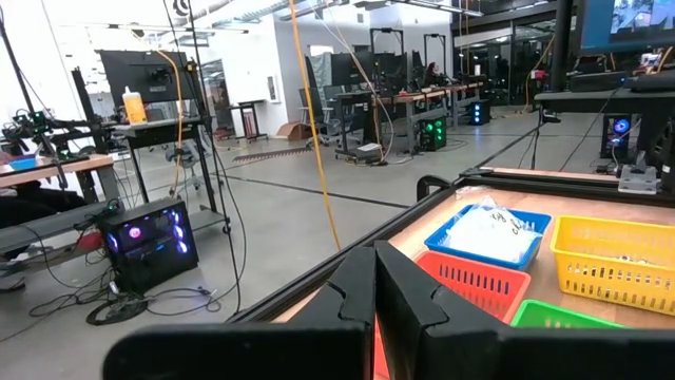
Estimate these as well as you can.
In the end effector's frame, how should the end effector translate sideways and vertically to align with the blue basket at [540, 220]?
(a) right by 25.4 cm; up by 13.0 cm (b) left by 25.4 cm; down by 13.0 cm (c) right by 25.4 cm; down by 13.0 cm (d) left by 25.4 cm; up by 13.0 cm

c

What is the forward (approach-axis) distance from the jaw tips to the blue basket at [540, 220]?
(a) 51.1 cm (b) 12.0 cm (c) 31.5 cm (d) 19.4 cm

c

